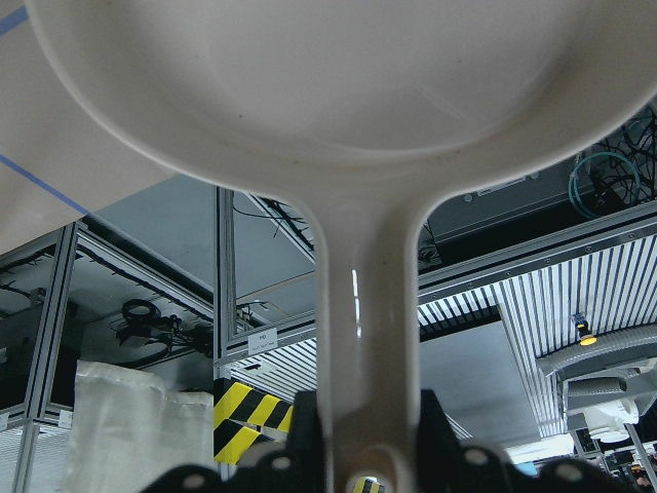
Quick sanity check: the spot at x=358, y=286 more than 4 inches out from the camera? Yes.
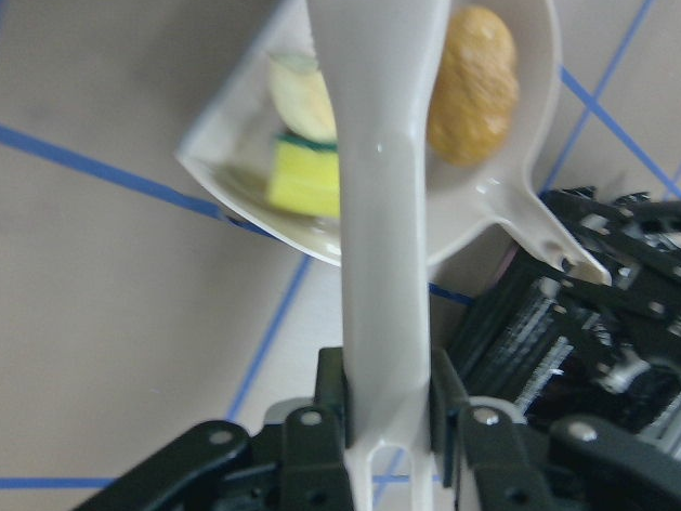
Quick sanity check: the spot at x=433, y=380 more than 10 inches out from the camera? No.
